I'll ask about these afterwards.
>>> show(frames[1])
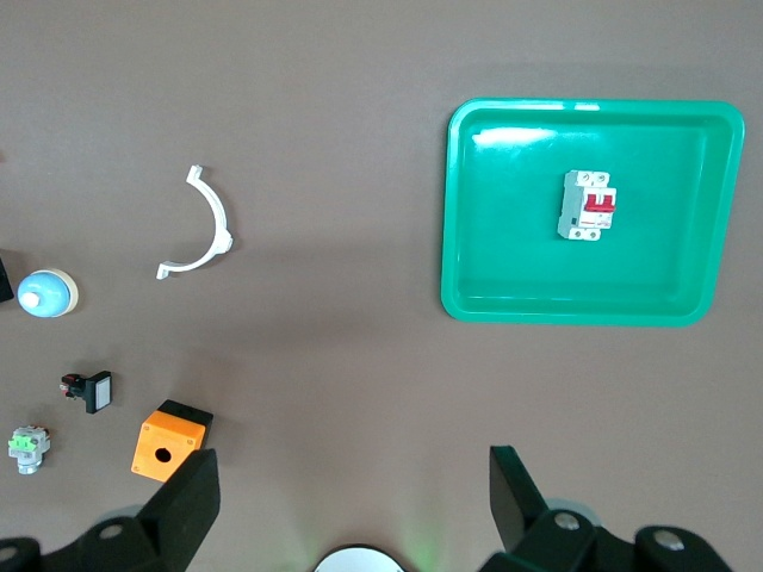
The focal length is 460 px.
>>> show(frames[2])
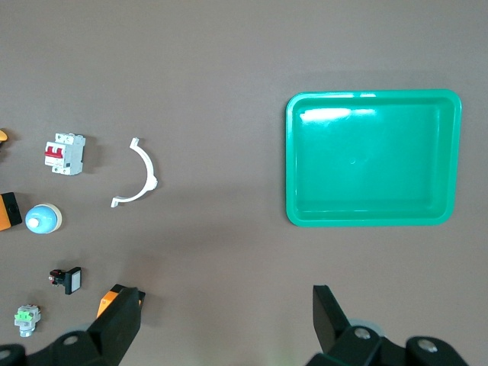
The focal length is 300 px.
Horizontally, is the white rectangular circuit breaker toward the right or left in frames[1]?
right

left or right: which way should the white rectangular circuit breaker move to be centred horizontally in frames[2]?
right

